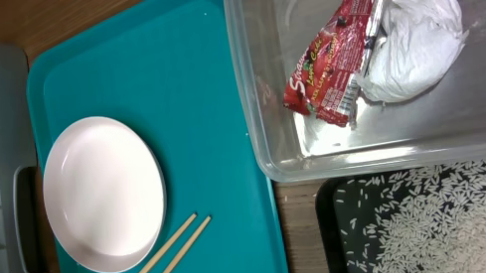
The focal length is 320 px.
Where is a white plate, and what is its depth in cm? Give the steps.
Location: (104, 190)
Edges: (104, 117), (104, 272)
Size in pixels = 272 - 117 = 155 px
Actual size ≈ 18.9 cm
Distance from the camera = focal length × actual size / size in pixels = 320 × 18.9 / 155 = 39.0 cm
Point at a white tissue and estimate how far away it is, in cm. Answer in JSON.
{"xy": [413, 59], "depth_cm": 22.5}
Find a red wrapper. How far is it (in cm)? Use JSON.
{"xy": [321, 89], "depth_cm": 27.1}
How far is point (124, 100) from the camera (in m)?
0.384
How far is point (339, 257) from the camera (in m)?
0.294
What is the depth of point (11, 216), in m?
0.421
